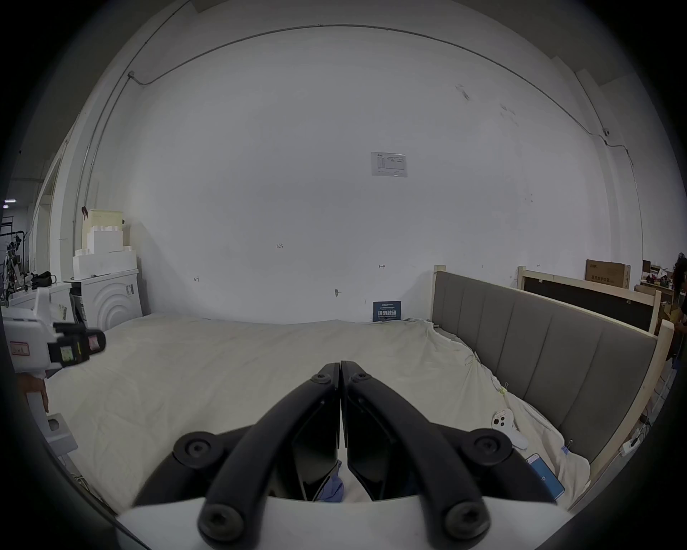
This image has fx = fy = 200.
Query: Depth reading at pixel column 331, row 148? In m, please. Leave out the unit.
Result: 1.099
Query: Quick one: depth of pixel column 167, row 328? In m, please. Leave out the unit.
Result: 0.880
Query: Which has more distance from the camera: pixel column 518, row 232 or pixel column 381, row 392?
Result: pixel column 518, row 232
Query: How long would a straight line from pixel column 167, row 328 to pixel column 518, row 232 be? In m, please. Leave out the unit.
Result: 2.514
